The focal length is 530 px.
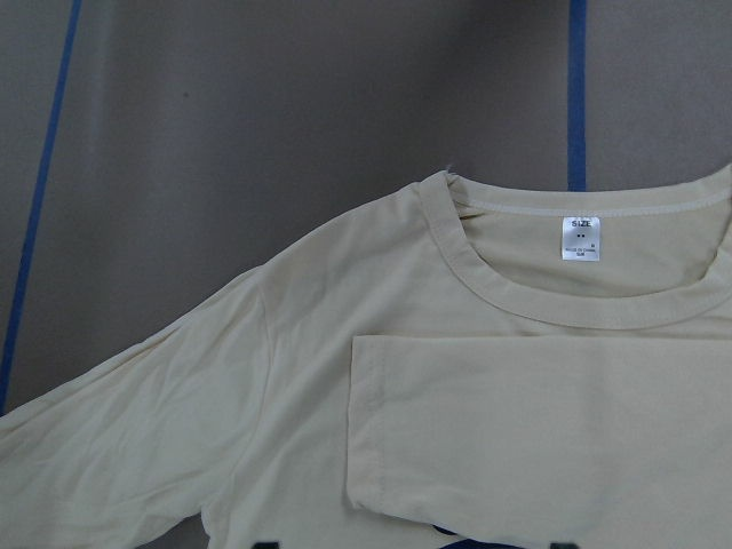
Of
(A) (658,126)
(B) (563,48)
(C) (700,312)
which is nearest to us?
(C) (700,312)

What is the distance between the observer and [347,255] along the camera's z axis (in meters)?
0.34

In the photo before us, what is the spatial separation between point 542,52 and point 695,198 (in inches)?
5.07

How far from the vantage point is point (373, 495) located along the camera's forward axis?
30.3 cm

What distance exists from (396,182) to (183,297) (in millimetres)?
166

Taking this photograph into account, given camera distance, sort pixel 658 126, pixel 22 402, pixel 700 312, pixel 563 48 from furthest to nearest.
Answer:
pixel 22 402
pixel 563 48
pixel 658 126
pixel 700 312

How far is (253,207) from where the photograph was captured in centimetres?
36.5

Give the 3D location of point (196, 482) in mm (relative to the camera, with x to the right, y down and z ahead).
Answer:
(-108, 132, 334)

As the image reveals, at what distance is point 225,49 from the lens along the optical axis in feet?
1.30

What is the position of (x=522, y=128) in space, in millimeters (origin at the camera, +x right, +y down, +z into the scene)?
(96, -90, 329)

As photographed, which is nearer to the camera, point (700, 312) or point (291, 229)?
point (700, 312)

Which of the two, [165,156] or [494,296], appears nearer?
[494,296]

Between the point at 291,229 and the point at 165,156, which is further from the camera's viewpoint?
the point at 165,156

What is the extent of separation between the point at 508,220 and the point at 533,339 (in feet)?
0.24

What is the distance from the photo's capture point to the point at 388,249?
1.096 feet

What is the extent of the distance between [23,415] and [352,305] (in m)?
0.25

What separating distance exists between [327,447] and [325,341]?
6.4 centimetres

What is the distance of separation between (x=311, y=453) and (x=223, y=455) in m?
0.06

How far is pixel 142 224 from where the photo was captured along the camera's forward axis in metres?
0.39

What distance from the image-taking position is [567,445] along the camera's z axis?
0.933 ft

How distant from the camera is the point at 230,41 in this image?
39.8 cm

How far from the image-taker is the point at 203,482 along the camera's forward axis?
0.33 meters

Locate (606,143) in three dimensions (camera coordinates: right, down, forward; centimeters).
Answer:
(14.2, -7.7, 31.4)
